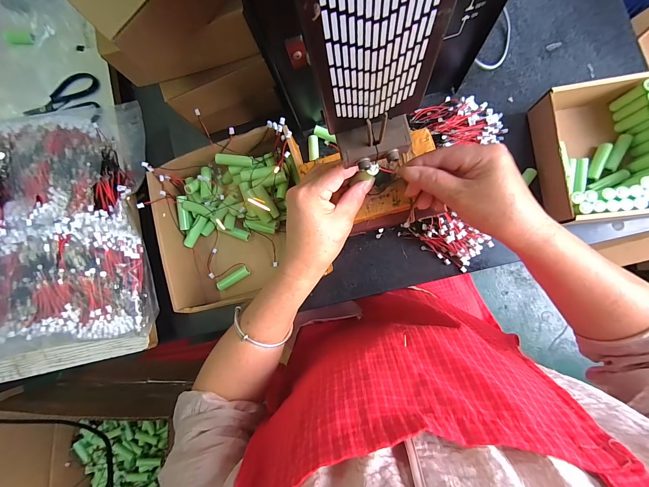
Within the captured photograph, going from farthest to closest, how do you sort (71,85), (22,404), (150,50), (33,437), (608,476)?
1. (33,437)
2. (22,404)
3. (71,85)
4. (150,50)
5. (608,476)

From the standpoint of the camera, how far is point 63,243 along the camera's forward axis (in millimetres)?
371

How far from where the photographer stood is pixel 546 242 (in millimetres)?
235

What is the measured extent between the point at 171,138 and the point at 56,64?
215mm

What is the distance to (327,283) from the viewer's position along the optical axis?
41.3cm

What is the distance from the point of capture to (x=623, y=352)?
264mm

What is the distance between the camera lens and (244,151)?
0.39 m

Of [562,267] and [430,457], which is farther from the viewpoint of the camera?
[562,267]

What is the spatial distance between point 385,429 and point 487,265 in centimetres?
28.5

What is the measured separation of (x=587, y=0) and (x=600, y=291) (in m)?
0.45

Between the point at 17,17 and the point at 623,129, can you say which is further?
the point at 17,17

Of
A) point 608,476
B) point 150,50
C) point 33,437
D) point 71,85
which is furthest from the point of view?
point 33,437

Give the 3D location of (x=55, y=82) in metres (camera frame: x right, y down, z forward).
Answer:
(-0.429, -0.257, 0.467)

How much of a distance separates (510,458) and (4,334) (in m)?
0.57

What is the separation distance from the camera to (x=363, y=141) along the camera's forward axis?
0.23 meters

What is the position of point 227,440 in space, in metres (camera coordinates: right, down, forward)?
(-0.084, 0.172, 0.255)

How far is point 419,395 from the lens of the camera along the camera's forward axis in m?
0.22

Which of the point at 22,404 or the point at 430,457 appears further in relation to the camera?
the point at 22,404

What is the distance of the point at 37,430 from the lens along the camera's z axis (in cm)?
58.4

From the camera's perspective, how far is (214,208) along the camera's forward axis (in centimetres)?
41.7

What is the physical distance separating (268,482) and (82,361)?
14.39 inches

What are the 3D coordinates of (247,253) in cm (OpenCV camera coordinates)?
(-11.3, 1.4, 43.3)

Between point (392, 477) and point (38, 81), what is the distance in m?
0.67
